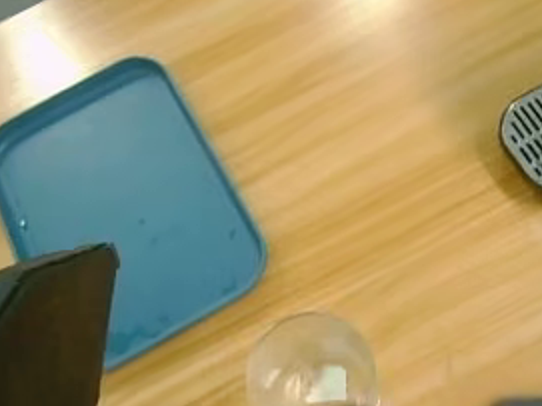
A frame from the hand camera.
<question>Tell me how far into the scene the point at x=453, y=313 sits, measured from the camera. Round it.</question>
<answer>Looking through the camera, the point at x=453, y=313 is about 39 cm away.</answer>
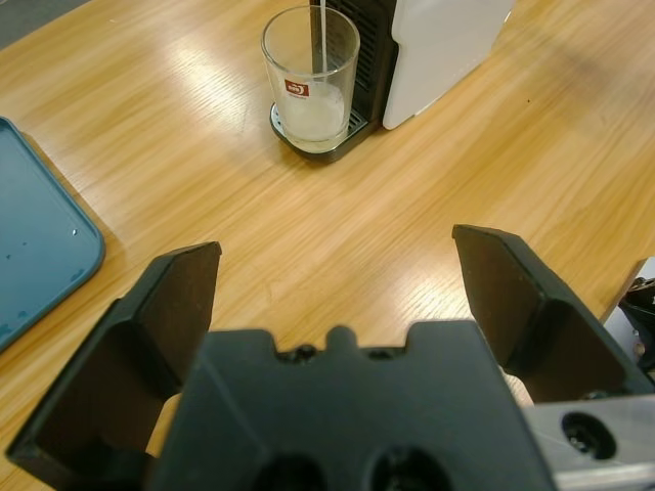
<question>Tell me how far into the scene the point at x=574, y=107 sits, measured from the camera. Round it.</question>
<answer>Looking through the camera, the point at x=574, y=107 is about 35 cm away.</answer>
